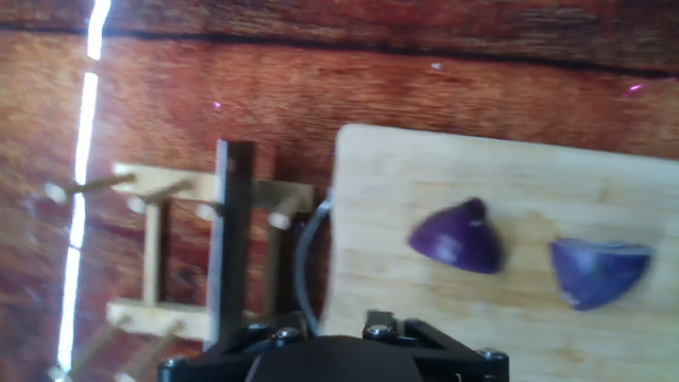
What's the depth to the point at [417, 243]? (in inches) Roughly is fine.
Roughly 14 inches.

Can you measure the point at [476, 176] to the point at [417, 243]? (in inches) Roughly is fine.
Roughly 3 inches.

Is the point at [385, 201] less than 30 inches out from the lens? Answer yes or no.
Yes.

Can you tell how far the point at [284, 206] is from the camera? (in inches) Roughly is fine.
Roughly 13 inches.

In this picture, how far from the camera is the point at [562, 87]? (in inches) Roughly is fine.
Roughly 15 inches.

